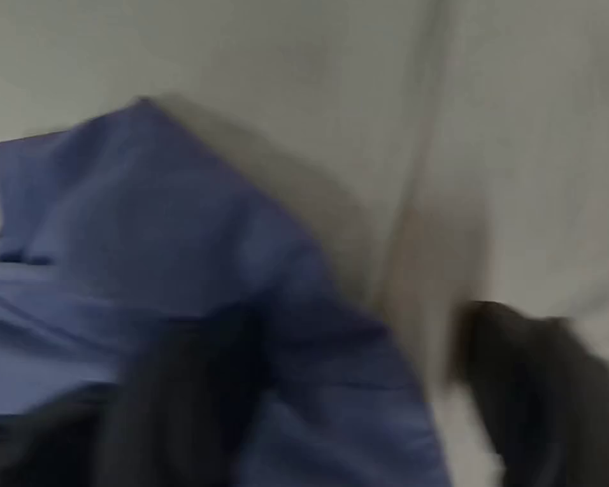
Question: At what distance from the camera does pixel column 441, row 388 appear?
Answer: Approx. 0.111 metres.

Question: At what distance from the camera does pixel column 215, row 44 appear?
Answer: Approx. 0.124 metres.

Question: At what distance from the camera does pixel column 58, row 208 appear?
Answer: Approx. 0.121 metres.

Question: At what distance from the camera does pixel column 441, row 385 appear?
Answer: Approx. 0.111 metres.

